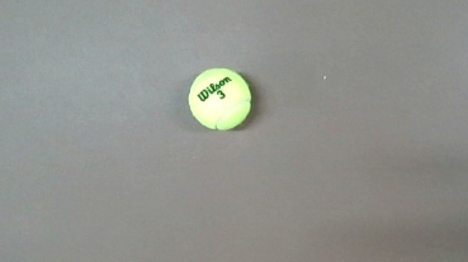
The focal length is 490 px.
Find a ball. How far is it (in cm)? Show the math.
Position in the image: (220, 99)
Endpoints: (189, 99), (250, 99)
Apparent size = 250 - 189 = 61 px
Actual size ~ 6.6 cm
Distance from the camera = focal length * actual size / apparent size = 490 * 6.6 / 61 = 53.0 cm
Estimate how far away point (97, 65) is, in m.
0.579
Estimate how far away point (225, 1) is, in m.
0.566
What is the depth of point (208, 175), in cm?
60.1
